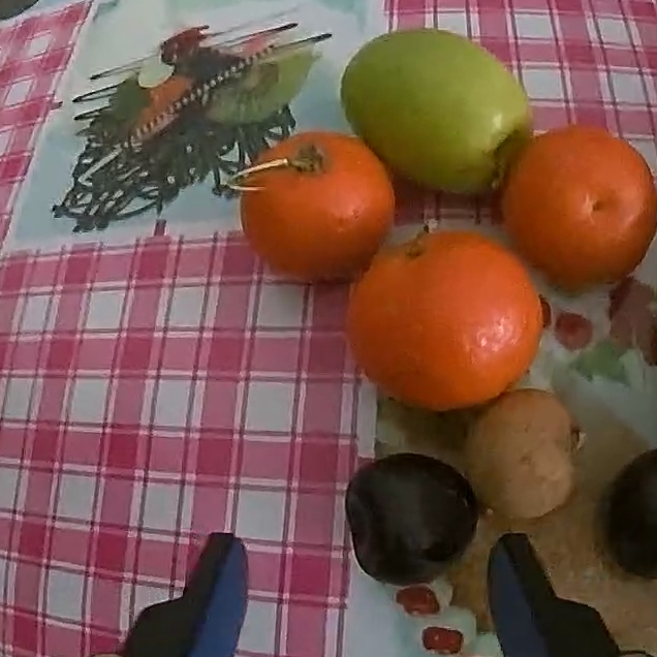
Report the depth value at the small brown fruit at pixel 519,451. 12 cm
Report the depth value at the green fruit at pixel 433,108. 13 cm
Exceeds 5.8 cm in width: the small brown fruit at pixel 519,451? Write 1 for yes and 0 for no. 0
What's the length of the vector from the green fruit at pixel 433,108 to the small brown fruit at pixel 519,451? 8 cm
